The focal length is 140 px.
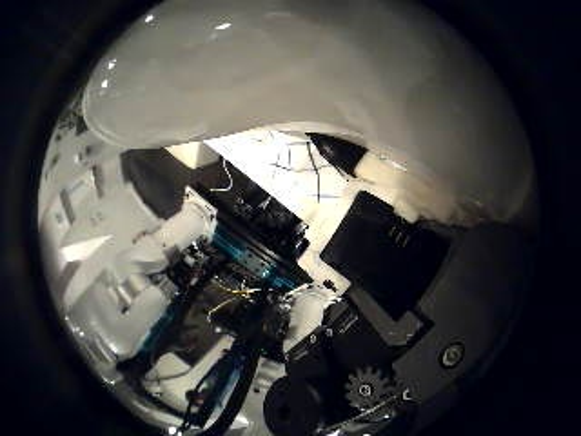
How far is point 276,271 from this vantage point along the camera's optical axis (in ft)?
1.36

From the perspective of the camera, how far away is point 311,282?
39.4cm

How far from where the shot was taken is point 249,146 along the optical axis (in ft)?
1.05

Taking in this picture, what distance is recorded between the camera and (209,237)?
1.311 ft

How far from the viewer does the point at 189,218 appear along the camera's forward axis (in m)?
0.33

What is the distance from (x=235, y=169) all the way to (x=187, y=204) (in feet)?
2.45

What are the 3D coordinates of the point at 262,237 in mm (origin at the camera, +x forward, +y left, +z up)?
(387, 77, -64)

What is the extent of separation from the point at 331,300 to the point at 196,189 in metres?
0.54

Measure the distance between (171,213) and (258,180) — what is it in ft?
6.72

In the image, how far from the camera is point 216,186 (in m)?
1.12

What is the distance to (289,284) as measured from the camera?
1.419 feet

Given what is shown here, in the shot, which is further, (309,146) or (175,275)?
(175,275)

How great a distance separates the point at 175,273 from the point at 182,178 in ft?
4.12

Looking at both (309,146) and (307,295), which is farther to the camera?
(307,295)

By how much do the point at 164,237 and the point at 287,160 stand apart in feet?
1.17

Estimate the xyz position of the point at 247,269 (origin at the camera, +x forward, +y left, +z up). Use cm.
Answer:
(44.5, 14.3, -19.0)

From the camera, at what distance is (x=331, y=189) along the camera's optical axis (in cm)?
31.1

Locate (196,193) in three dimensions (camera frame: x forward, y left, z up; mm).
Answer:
(338, 258, 59)

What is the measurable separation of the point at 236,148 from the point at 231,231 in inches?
9.11

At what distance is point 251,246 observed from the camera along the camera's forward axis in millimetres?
387

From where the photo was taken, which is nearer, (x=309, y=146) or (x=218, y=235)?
(x=309, y=146)
